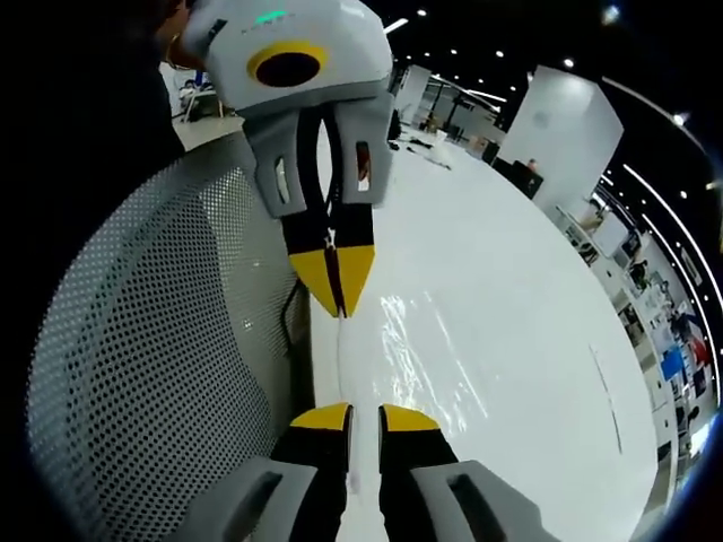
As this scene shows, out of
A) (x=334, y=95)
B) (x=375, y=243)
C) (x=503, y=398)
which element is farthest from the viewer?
(x=375, y=243)

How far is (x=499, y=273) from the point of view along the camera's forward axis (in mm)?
392

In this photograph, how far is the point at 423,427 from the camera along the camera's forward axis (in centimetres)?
8.0

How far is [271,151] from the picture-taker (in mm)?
100

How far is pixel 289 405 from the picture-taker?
173 millimetres

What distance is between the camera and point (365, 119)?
92 mm

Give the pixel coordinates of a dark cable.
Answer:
(286,317)

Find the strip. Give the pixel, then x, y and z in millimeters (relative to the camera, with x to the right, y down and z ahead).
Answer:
(342, 341), at (-20, 53, 223)

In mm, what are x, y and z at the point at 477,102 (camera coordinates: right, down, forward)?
(2527, -4098, 3627)

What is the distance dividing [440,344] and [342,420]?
0.621 feet

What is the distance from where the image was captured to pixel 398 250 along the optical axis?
0.343 metres

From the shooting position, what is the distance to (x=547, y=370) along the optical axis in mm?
266

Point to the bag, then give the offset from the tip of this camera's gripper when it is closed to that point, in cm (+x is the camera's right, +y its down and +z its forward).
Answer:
(423, 340), offset (5.3, 0.3, 12.1)

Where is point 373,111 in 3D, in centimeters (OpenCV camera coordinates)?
(0.5, -8.3, 9.0)

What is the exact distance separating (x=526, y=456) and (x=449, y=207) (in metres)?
0.521

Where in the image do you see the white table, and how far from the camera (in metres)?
[531,293], 0.389 metres

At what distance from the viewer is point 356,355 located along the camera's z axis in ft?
0.712

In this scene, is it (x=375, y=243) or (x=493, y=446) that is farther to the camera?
(x=375, y=243)

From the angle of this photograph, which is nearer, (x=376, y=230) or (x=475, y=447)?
(x=475, y=447)

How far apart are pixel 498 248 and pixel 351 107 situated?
48.0 centimetres

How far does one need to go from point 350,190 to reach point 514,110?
349.4 centimetres
